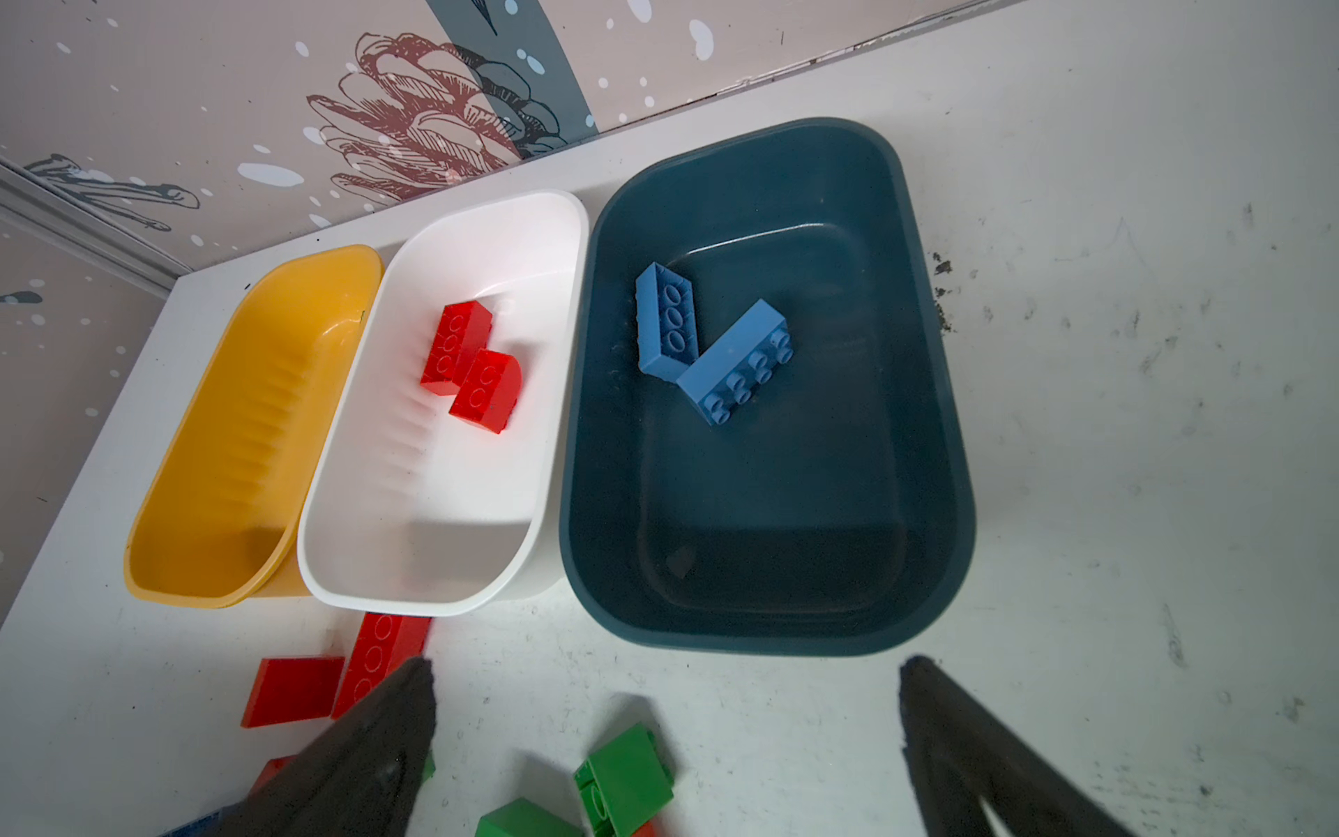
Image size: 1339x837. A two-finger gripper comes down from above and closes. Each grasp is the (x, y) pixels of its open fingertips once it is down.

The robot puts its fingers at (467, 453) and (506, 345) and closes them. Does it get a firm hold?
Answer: Yes

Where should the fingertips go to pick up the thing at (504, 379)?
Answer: [[463, 430], [540, 365]]

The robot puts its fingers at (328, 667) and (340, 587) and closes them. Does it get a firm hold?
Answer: No

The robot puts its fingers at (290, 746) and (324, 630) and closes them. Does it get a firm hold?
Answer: Yes

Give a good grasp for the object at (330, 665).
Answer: [[294, 730], [320, 644]]

